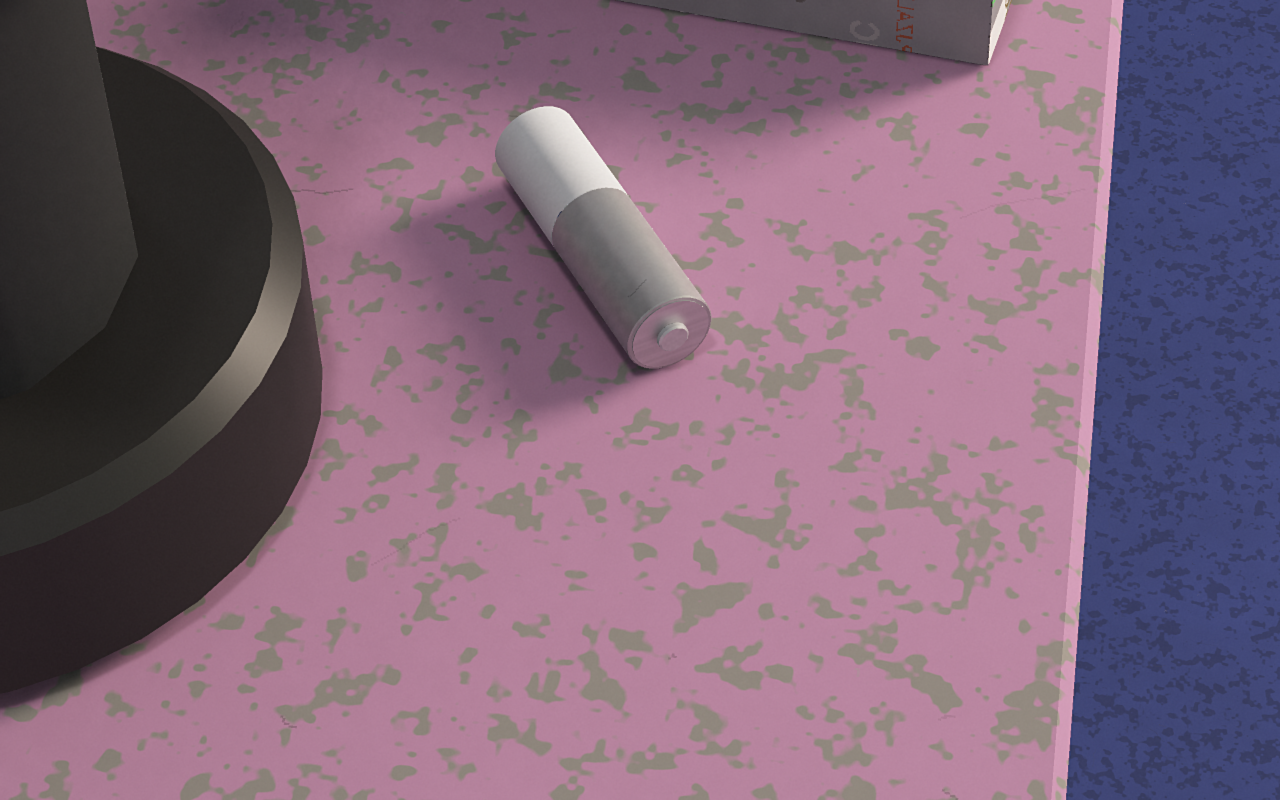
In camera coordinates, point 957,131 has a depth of 49.8 cm.
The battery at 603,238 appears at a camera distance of 46.2 cm.
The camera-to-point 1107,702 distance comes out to 149.0 cm.
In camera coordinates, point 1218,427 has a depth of 161.6 cm.
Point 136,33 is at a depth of 52.2 cm.
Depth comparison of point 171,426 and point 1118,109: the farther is point 1118,109.
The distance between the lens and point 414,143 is 50.0 cm.
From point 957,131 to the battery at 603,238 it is 7.1 cm.
